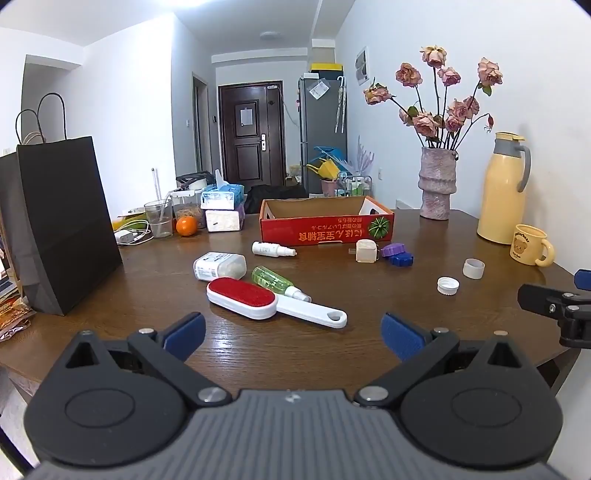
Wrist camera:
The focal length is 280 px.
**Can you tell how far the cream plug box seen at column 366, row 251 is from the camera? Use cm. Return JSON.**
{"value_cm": 55.3}

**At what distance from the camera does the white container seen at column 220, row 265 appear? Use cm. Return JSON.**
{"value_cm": 47.8}

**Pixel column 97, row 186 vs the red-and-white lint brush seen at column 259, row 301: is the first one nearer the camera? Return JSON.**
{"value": false}

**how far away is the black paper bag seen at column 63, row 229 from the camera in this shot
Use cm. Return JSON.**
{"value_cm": 39.7}

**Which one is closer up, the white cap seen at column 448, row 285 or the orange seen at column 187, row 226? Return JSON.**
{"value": "white cap"}

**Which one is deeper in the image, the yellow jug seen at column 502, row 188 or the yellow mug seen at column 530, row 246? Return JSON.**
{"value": "yellow jug"}

